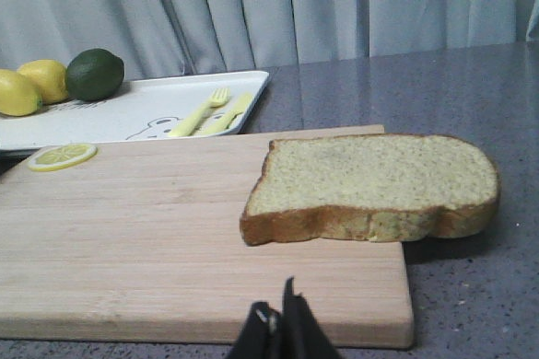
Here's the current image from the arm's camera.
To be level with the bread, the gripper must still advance 152 mm.
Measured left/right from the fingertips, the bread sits 59 mm right.
